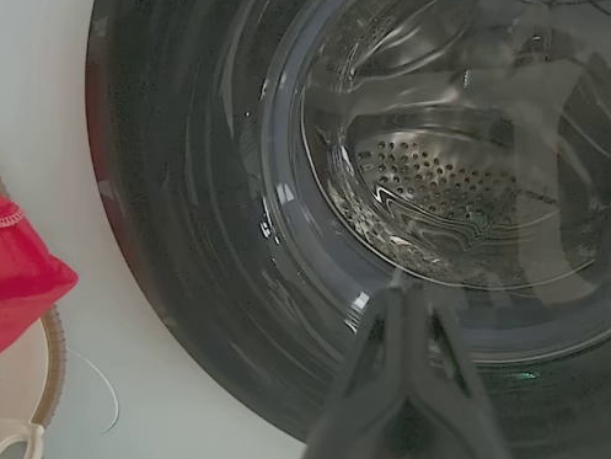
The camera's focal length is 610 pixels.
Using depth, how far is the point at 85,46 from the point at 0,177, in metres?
0.124 m
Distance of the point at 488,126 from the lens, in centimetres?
37.1 cm
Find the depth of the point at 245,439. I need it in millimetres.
523 mm
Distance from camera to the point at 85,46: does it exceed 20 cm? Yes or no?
Yes
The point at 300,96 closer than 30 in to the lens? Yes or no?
Yes
